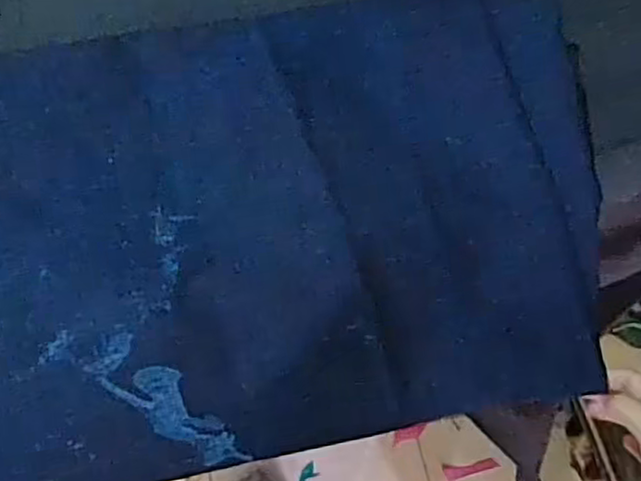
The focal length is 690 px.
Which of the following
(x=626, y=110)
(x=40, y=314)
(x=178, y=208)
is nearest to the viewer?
(x=40, y=314)

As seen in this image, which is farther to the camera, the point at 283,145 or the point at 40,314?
the point at 283,145

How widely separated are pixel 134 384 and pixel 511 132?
1.068ft

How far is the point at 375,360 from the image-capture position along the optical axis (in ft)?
1.618

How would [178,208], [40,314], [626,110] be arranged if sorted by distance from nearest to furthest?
[40,314] → [178,208] → [626,110]

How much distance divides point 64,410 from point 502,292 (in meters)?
0.324

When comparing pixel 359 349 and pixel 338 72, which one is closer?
pixel 359 349

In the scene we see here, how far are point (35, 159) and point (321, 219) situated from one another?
0.212m

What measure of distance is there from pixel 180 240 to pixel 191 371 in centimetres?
9.3

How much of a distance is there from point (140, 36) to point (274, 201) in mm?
181

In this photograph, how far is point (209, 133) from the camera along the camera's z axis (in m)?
0.526

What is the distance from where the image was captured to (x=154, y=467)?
0.472m

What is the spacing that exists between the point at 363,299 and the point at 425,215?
0.078 metres

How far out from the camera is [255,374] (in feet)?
1.553

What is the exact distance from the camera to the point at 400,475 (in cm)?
130.1

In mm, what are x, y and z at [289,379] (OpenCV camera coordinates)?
(-22, 98, 477)

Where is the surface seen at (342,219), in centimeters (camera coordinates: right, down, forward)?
(1.5, -1.4, 49.3)

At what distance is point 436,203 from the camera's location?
513 millimetres

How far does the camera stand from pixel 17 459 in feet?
1.464

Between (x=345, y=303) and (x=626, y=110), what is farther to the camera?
(x=626, y=110)

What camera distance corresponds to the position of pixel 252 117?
530 mm

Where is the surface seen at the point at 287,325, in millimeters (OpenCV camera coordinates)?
(-24, 59, 477)

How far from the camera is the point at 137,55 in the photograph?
21.69 inches
